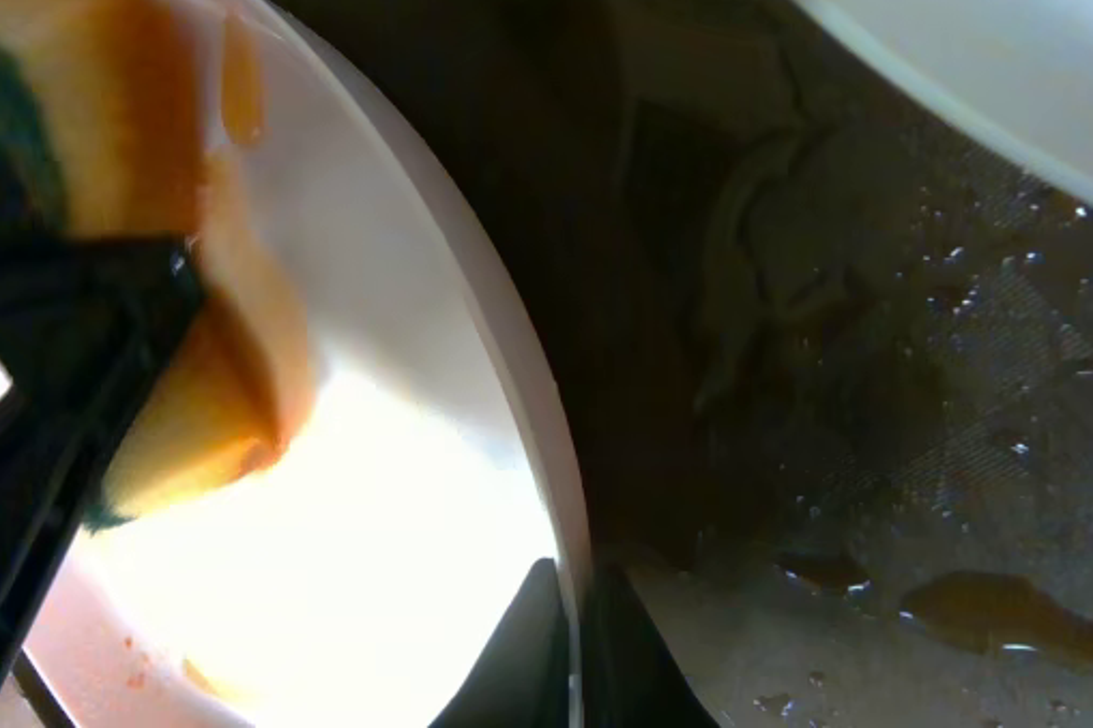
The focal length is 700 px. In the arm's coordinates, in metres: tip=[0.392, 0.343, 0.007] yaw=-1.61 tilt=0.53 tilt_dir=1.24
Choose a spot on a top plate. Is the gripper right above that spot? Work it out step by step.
Top plate: at (1018, 41)
Going straight down, the gripper lands at: (617, 547)
Error right in the image: about 0.041 m
Error up in the image: about 0.069 m
Image right, in the arm's axes = (cos(yaw), sin(yaw)) = (cos(-1.61), sin(-1.61)) = (-0.039, -0.999)
Image up, in the arm's axes = (-sin(yaw), cos(yaw)) = (0.999, -0.039)
Move = error right * image right + error up * image up = 0.041 * (-0.039, -0.999) + 0.069 * (0.999, -0.039) = (0.067, -0.044) m
New position = tip + move = (0.392, 0.343) + (0.067, -0.044) = (0.459, 0.299) m
Distance to move = sqrt(0.067^2 + (-0.044)^2) = 0.080 m
Lined up (within 0.02 m)? 0.080 >= 0.02, so no
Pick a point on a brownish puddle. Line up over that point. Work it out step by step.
Brownish puddle: at (984, 610)
Going straight down, the gripper lands at: (617, 547)
Error right in the image: about 0.049 m
Error up in the image: about 0.007 m (measured in the arm's xy plane; from this camera angle, the point appears below the landing spot)
Image right, in the arm's axes = (cos(yaw), sin(yaw)) = (cos(-1.61), sin(-1.61)) = (-0.039, -0.999)
Image up, in the arm's axes = (-sin(yaw), cos(yaw)) = (0.999, -0.039)
Move = error right * image right + error up * image up = 0.049 * (-0.039, -0.999) + 0.007 * (0.999, -0.039) = (0.005, -0.049) m
New position = tip + move = (0.392, 0.343) + (0.005, -0.049) = (0.397, 0.294) m
Distance to move = sqrt(0.005^2 + (-0.049)^2) = 0.049 m
Lined up already (within 0.02 m)? 0.049 >= 0.02, so no
